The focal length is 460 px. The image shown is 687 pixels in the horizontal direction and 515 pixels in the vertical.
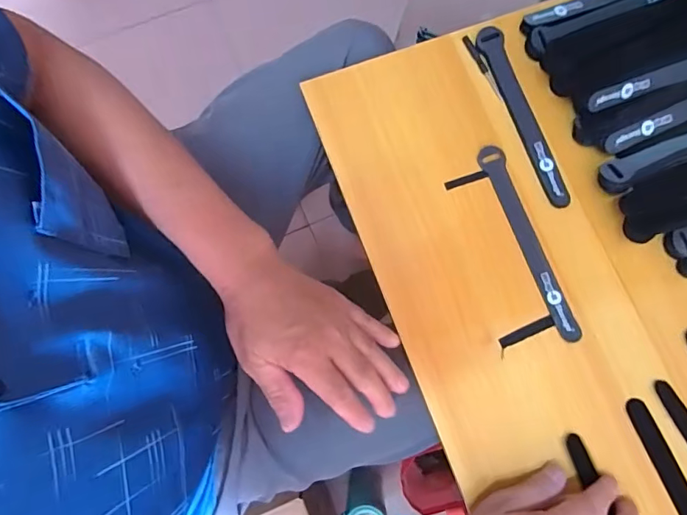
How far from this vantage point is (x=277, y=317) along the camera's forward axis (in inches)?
13.67

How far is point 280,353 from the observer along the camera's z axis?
0.34 m

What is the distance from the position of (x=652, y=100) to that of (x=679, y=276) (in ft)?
0.55

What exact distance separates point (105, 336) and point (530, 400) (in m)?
0.34

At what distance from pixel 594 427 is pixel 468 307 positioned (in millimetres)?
150

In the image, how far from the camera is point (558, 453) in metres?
0.39

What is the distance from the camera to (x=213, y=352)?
39.8cm

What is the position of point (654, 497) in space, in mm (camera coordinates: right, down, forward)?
(266, 205, 377)

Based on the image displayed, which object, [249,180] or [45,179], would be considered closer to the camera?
[45,179]

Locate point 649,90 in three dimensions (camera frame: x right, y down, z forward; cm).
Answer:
(29.1, -15.9, 42.1)

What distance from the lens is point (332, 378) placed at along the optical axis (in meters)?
0.35

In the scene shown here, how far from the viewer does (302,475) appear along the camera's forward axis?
471 mm

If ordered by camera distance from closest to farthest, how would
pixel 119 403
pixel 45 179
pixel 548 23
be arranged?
pixel 45 179 < pixel 119 403 < pixel 548 23

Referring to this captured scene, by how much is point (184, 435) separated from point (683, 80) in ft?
1.76

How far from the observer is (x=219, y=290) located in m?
0.36

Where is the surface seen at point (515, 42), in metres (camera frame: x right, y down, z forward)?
(0.176, -0.221, 0.461)

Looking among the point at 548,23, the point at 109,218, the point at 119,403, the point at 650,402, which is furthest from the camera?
the point at 548,23

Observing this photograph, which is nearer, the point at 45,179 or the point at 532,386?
the point at 45,179

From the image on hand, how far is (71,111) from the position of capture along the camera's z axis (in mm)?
329

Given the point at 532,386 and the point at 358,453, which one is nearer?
the point at 532,386

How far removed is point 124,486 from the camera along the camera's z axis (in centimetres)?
26.5

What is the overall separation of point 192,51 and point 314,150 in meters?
0.77

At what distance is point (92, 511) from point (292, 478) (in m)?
0.26
